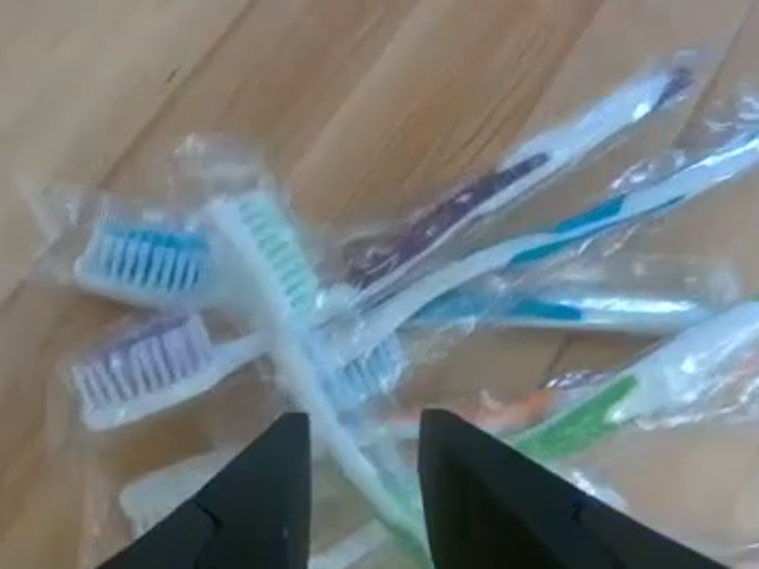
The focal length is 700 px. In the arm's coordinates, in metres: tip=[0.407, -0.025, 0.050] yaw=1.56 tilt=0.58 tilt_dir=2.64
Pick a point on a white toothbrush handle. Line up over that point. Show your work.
White toothbrush handle: pixel (326, 407)
Going straight down, the gripper lands at: (278, 432)
Offset right in the image ≈ 0.008 m
Offset up in the image ≈ 0.006 m
Image right, in the arm's axes = (cos(yaw), sin(yaw)) = (cos(1.56), sin(1.56)) = (0.011, 1.000)
Image up, in the arm's axes = (-sin(yaw), cos(yaw)) = (-1.000, 0.011)
Move = offset right · image right + offset up · image up = 0.008 · (0.011, 1.000) + 0.006 · (-1.000, 0.011) = (-0.006, 0.008) m
Goal = tip + move = (0.407, -0.025) + (-0.006, 0.008) = (0.401, -0.017) m
Length of the move = √((-0.006)² + 0.008²) = 0.010 m
Lined up before moving (within 0.02 m)? 0.010 < 0.02, so yes
